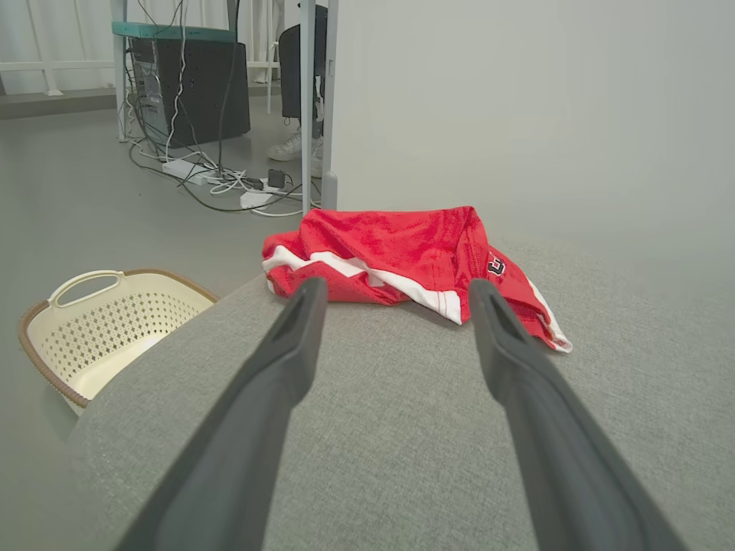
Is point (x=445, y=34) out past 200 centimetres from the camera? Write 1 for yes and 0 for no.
0
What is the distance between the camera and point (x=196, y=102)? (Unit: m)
approx. 1.957 metres
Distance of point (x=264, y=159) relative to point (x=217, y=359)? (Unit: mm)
approx. 1774 millimetres
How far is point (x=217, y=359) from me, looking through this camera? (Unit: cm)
approx. 27.8 centimetres
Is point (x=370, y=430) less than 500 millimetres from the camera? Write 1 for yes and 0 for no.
1
